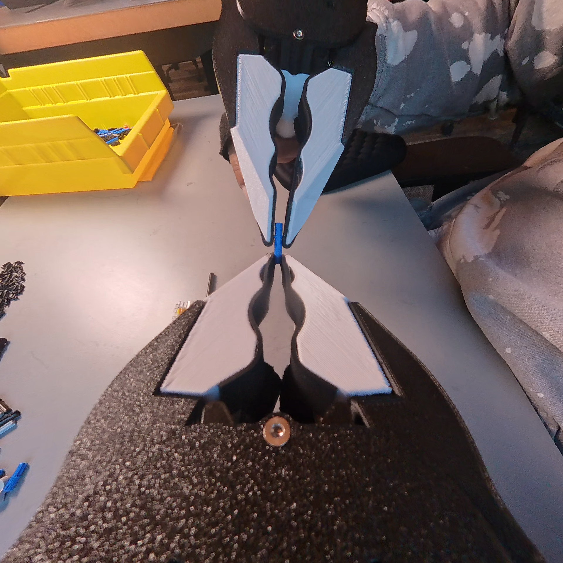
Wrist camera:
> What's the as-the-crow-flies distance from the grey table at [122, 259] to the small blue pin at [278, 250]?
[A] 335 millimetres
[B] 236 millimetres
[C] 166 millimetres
[B] 236 millimetres
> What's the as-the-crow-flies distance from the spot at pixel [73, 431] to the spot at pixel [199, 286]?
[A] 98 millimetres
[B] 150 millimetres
[B] 150 millimetres
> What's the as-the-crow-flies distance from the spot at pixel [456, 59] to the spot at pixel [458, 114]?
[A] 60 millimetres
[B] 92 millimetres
[A] 60 millimetres
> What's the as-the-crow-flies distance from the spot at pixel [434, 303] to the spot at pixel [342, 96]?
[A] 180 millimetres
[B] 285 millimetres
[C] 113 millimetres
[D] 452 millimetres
[A] 180 millimetres
